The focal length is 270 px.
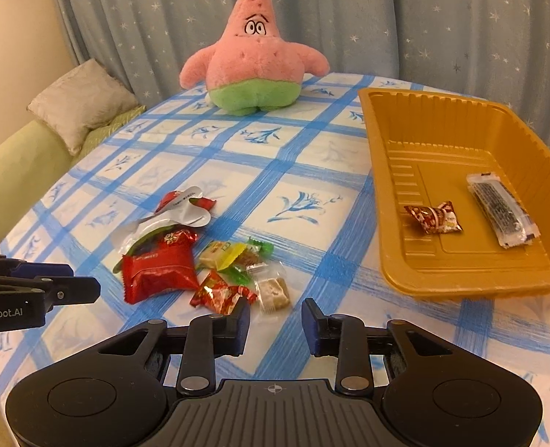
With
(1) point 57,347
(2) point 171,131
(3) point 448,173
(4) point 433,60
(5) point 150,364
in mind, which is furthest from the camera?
(4) point 433,60

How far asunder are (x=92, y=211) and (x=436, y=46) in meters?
0.790

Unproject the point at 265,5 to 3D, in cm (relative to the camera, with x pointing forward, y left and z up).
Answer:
(35.4, 1.6, 37.0)

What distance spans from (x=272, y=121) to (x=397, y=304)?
1.097 ft

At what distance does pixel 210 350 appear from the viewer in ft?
0.231

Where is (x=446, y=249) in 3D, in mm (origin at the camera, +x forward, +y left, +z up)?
(196, -143, -19)

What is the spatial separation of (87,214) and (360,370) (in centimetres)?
40.3

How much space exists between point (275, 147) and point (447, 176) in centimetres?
21.5

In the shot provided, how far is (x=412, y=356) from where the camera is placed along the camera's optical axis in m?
0.062

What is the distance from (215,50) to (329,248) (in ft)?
1.205

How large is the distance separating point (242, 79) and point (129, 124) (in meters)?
0.361

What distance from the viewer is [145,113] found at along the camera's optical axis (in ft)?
1.995

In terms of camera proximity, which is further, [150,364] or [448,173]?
[448,173]

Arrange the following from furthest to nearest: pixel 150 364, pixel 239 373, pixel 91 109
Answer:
1. pixel 91 109
2. pixel 239 373
3. pixel 150 364

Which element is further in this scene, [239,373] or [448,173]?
[448,173]

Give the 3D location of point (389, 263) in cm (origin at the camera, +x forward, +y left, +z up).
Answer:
(12.9, -5.8, -2.0)

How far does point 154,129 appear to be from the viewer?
496 millimetres

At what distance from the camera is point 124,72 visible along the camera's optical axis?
102.5 centimetres

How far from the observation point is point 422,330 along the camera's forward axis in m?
0.076

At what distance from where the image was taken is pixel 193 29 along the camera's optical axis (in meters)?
0.732

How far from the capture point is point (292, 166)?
1.032 ft

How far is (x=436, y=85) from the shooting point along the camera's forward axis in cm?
54.5

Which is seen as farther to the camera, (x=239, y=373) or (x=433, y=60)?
(x=433, y=60)
